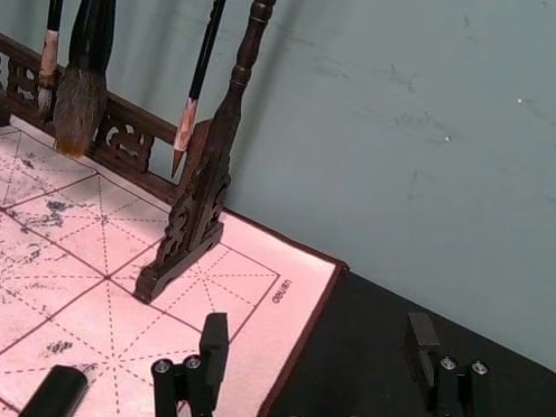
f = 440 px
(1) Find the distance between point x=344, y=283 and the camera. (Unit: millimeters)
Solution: Approx. 395 millimeters
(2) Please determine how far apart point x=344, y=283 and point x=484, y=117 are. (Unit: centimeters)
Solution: Approx. 18.3 centimeters
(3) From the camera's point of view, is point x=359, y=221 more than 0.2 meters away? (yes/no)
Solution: Yes
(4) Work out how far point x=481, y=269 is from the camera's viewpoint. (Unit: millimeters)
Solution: Approx. 385 millimeters
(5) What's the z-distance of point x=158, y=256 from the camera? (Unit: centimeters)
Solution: Approx. 30.5 centimeters
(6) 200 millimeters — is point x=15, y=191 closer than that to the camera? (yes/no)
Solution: No
